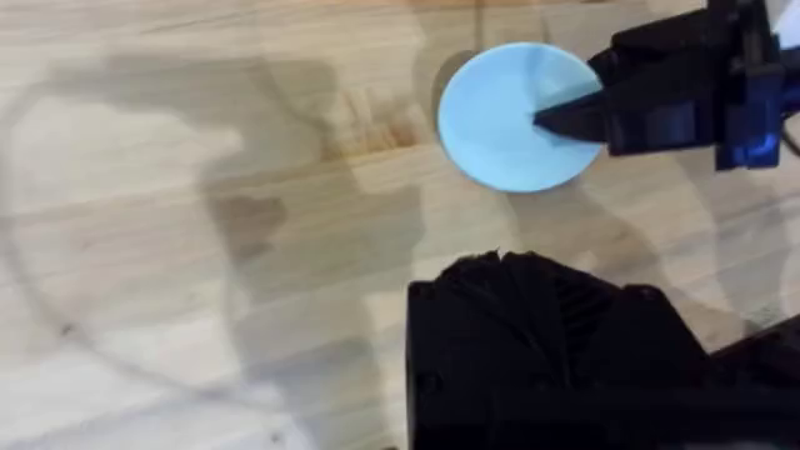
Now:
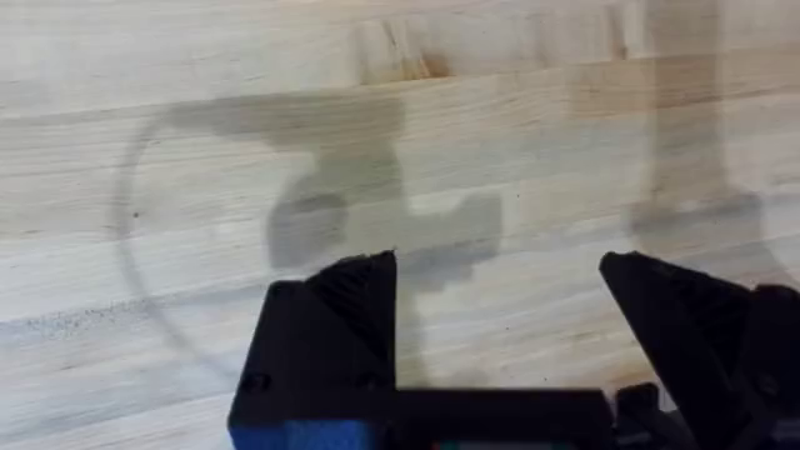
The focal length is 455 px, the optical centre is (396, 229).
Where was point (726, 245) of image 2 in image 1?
[678, 283]
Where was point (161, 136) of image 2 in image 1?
[92, 238]
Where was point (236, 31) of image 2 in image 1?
[176, 113]
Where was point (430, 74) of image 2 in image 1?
[396, 144]
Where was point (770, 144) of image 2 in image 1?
[714, 185]
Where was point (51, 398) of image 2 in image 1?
out of view
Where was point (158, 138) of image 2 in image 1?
[87, 240]
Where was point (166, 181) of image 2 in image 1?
[102, 288]
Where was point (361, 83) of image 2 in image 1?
[321, 159]
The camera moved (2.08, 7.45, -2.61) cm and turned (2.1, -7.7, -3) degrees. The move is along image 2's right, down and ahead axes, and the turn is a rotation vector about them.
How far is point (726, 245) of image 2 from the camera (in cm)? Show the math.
Match in image 1: (678, 283)
Lens distortion: small
Corrected for the turn = (678, 283) rotated by (-2.1, 7.7, 3) degrees = (769, 324)
Shift in y = 324 - 245 = 79 px
Pixels from centre = 324 - 229 = 95 px
Depth = (focal length · move down - pixels from centre · move ahead) / shift = (455 · 7.45 - 95 · (-2.61)) / 79 = (3389.75 - (-247.95)) / 79 = 3637.7 / 79 = 46.0 cm
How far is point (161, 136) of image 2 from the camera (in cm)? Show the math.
Match in image 1: (92, 238)
Lens distortion: small
Corrected for the turn = (92, 238) rotated by (-2.1, 7.7, 3) degrees = (173, 240)
Shift in y = 240 - 136 = 104 px
Pixels from centre = 240 - 229 = 11 px
Depth = (focal length · move down - pixels from centre · move ahead) / shift = (455 · 7.45 - 11 · (-2.61)) / 104 = (3389.75 - (-28.71)) / 104 = 3418.46 / 104 = 32.9 cm
